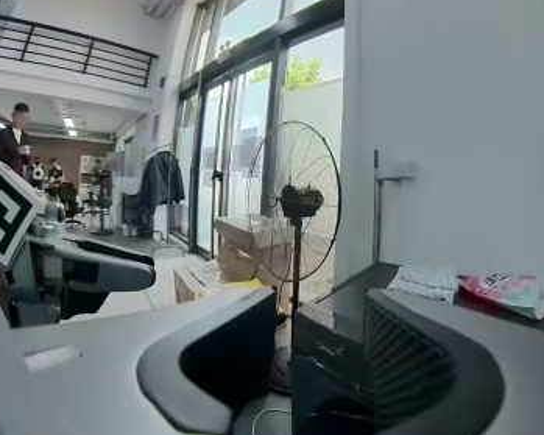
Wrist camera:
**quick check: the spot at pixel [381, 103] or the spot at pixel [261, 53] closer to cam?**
Of the spot at pixel [381, 103] and the spot at pixel [261, 53], the lower depth value goes to the spot at pixel [381, 103].

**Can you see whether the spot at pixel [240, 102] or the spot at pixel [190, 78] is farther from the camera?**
Given the spot at pixel [240, 102] and the spot at pixel [190, 78], the farther one from the lens is the spot at pixel [190, 78].

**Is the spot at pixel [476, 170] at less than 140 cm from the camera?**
Yes.

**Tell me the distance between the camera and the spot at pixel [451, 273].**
Looking through the camera, the spot at pixel [451, 273] is about 56.8 cm away.

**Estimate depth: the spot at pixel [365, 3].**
The camera is separated from the spot at pixel [365, 3] by 96.1 cm.

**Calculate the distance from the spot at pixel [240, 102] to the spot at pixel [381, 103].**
Measured point to point, the spot at pixel [240, 102] and the spot at pixel [381, 103] are 185.7 cm apart.

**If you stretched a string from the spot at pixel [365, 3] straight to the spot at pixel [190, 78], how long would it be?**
The straight-line distance between the spot at pixel [365, 3] and the spot at pixel [190, 78] is 315.0 cm.

